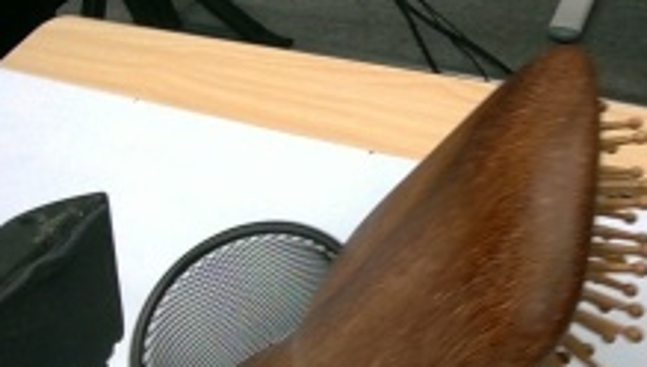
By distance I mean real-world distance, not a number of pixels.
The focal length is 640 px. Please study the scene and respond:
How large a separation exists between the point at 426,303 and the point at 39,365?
0.08 m

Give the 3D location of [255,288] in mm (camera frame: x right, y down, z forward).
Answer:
(-28, 44, 274)

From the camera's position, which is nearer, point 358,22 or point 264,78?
point 264,78

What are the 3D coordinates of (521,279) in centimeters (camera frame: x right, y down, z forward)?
(3.3, 1.6, 10.5)

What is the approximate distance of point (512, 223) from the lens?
0.11 metres

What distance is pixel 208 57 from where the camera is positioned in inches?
21.55

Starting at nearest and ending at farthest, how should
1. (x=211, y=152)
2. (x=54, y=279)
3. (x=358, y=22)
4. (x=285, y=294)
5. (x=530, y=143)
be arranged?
(x=54, y=279), (x=530, y=143), (x=285, y=294), (x=211, y=152), (x=358, y=22)

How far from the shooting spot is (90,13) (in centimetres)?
151.5

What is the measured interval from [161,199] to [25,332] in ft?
1.19

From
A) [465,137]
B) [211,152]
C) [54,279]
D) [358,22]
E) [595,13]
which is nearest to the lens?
[54,279]

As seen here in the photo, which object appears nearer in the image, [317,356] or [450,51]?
[317,356]

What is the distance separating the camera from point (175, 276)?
25.5 centimetres

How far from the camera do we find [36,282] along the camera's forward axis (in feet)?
0.23

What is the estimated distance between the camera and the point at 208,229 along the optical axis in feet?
1.31

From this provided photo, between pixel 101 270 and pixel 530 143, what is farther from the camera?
pixel 530 143

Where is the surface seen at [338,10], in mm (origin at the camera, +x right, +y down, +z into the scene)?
(41, -443, 1643)

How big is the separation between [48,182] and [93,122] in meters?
0.06

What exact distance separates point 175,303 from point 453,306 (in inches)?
6.34

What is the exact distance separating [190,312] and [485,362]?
6.83 inches

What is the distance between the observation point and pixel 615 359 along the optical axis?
0.29 meters

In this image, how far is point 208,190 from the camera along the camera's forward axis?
419 millimetres

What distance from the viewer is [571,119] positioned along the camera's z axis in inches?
4.57

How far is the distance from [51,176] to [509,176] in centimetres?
41.0
